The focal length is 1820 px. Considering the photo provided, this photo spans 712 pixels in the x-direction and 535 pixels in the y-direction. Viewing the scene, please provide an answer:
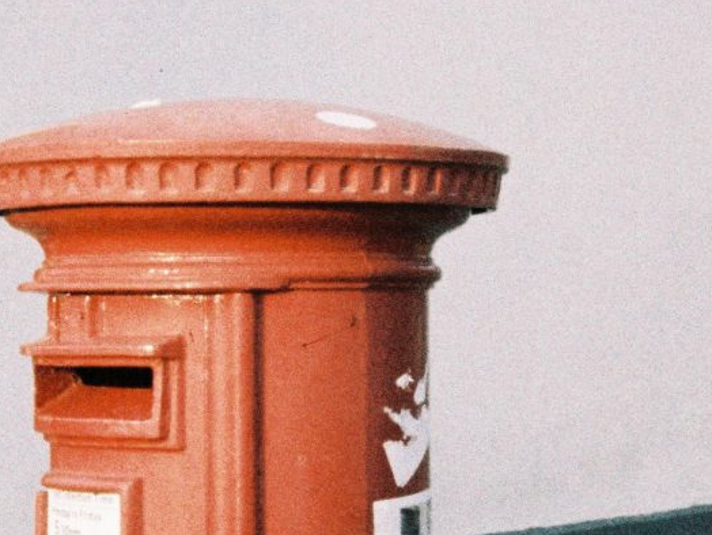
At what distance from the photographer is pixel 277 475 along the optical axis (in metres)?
2.53

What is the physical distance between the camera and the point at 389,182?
2.54 meters

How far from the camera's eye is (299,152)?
2482mm

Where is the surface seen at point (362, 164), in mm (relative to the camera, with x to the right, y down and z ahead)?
(8, -142, 2524)

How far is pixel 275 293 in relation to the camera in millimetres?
2529

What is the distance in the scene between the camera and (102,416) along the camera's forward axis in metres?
2.57

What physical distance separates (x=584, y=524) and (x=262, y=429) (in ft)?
12.3

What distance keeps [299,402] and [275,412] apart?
0.13ft

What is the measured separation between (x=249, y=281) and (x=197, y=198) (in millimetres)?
138

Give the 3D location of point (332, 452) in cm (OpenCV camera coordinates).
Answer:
(-3, 26, 257)

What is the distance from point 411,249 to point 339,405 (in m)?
0.27

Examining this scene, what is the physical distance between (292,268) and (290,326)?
0.27 feet

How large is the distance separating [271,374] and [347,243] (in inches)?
8.5

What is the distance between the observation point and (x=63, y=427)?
8.49ft

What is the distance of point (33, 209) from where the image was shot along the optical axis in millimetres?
2583

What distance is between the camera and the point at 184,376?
8.20 feet

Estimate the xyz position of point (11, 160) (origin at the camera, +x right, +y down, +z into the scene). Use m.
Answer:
(-0.49, -0.15, 2.58)

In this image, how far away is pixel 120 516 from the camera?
2.52 metres
